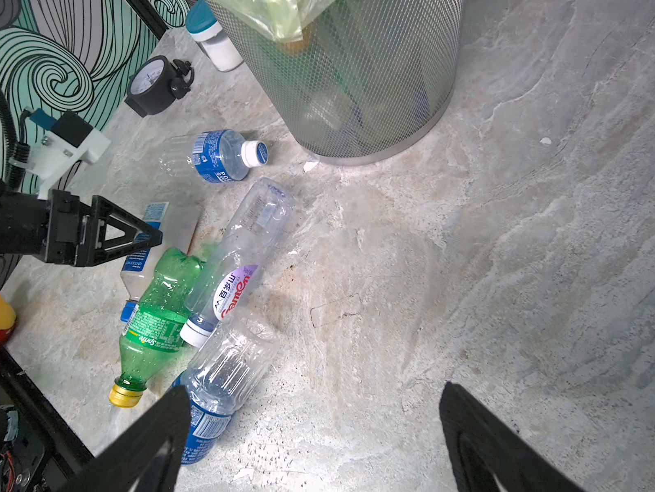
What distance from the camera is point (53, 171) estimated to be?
27.0 cm

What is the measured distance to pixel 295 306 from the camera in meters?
0.297

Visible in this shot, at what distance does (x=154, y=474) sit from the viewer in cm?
7.7

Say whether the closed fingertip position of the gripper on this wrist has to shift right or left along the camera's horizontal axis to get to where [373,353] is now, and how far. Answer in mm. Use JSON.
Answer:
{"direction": "right", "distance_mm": 48}

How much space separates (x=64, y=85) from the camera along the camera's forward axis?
55.6 centimetres

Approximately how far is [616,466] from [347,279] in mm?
216

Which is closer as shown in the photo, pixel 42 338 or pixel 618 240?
pixel 618 240

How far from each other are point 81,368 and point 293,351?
32.2 cm

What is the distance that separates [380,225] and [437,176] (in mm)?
76

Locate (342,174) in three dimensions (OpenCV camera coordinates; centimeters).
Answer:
(1.7, -8.2, 33.8)

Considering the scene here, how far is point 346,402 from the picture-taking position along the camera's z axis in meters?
0.249

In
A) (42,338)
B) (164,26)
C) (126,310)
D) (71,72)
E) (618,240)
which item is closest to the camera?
(618,240)

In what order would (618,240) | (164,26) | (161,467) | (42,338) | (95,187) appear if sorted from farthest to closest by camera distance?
(164,26) → (95,187) → (42,338) → (618,240) → (161,467)

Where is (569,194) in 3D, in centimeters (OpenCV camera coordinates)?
(20.9, -4.2, 25.2)

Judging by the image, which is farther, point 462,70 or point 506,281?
point 462,70

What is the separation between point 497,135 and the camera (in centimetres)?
29.2

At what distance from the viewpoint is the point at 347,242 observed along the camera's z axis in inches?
11.93

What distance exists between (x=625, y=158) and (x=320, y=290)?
287 mm

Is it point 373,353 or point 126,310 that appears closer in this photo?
point 373,353

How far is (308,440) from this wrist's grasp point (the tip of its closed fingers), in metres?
0.190

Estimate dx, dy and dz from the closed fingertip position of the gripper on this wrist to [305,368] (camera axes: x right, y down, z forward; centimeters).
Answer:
(-1.6, 6.3, 17.6)

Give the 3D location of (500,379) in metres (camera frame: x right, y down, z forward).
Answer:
(0.132, 0.095, 0.221)

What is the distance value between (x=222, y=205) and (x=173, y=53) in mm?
467

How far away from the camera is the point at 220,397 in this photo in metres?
0.234

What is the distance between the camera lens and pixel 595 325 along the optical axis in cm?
21.6

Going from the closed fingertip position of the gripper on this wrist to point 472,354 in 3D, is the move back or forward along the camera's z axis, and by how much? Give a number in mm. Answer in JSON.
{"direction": "forward", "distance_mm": 138}

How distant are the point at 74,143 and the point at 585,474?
498mm
